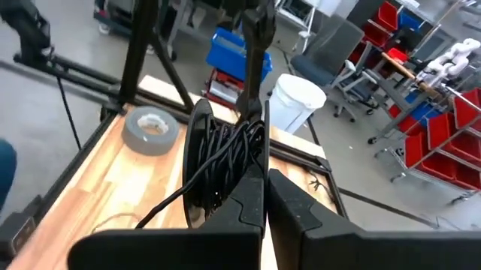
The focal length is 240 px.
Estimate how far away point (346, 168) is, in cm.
264.9
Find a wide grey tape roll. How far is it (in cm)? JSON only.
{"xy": [152, 136], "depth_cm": 59.2}
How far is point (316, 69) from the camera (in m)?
2.846
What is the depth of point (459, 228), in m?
2.837
